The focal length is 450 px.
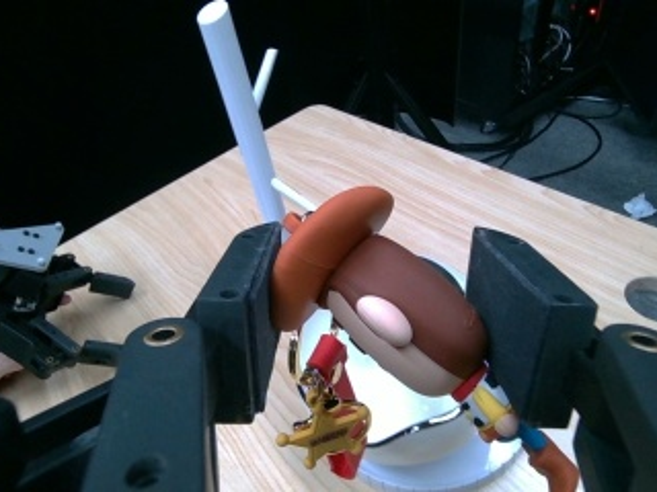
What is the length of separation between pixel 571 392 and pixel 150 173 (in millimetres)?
998

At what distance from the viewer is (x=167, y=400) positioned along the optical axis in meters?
0.06

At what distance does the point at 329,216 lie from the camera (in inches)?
3.65

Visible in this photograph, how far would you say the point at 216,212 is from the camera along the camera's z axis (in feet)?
1.83

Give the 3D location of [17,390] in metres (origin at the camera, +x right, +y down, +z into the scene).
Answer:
(-0.284, 0.132, 0.410)

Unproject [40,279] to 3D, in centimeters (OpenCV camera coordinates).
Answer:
(-24.9, 2.9, 38.8)

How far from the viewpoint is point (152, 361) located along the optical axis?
64mm

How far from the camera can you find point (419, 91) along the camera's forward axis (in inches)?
55.02

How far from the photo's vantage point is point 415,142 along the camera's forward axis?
588mm

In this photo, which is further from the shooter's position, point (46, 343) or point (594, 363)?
point (46, 343)

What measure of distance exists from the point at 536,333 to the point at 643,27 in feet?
5.62

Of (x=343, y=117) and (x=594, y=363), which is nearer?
(x=594, y=363)

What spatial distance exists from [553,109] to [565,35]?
0.854ft

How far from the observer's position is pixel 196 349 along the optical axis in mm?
67

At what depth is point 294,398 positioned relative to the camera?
35.5cm

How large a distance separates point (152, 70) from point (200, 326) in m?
0.95

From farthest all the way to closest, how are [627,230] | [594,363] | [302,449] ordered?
[627,230] > [302,449] > [594,363]

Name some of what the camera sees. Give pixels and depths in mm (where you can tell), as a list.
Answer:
- brown cowboy doll (399, 312): 90 mm
- gold star charm (323, 429)
